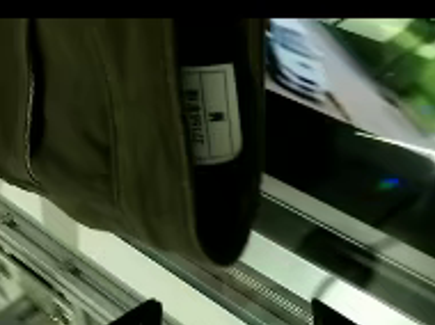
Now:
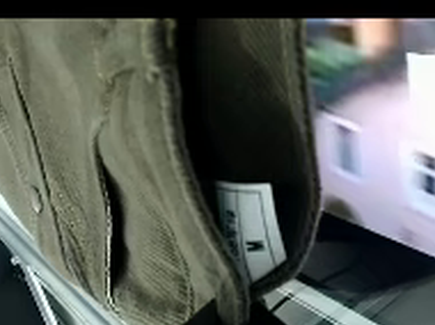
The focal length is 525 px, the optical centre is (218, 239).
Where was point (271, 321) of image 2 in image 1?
on the gripper
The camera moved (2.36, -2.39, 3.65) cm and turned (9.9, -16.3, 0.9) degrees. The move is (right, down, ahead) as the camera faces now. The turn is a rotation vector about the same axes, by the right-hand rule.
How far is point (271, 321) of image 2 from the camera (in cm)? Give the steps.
Same point in image 1: it moves with the camera, so can't triangulate
Estimated depth ~ 14.1 cm
